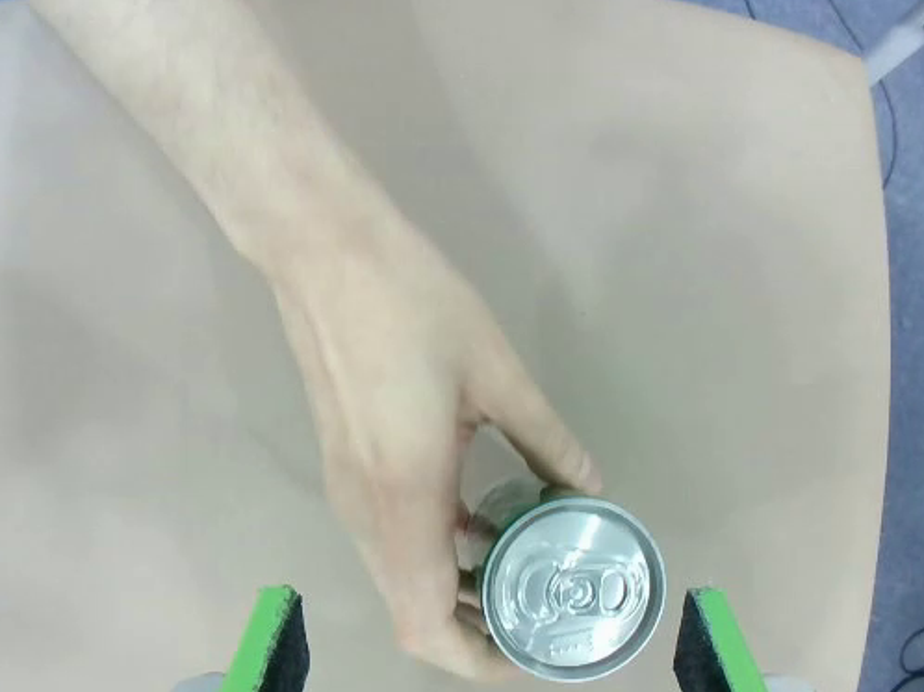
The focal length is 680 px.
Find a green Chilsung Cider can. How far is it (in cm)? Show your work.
Location: (568, 566)
Edge pixels: (531, 672), (588, 497)
Size in pixels = √((588 - 531)² + (672 - 497)²) = 184 px
Physical size ≈ 5.6 cm
Depth = focal length × physical size / size in pixels = 680 × 5.6 / 184 = 20.7 cm
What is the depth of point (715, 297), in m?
0.345
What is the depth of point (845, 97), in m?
0.361
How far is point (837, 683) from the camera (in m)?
0.344
